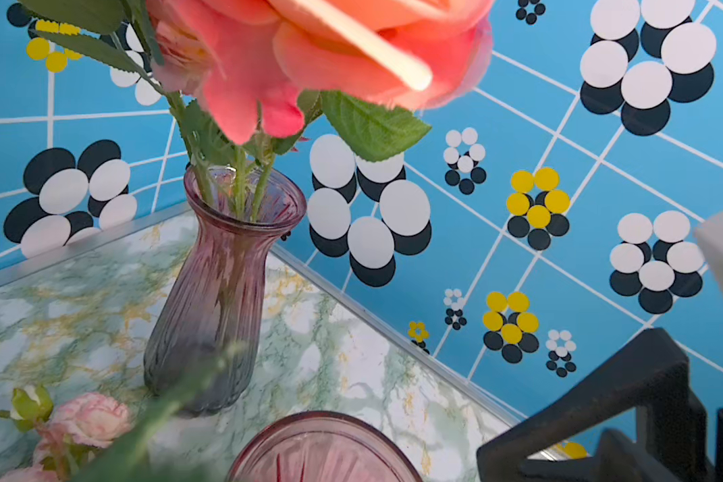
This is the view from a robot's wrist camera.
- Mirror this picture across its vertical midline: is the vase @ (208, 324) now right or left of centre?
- right
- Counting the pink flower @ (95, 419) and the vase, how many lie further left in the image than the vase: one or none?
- one
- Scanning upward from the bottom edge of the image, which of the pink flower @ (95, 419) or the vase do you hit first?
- the pink flower
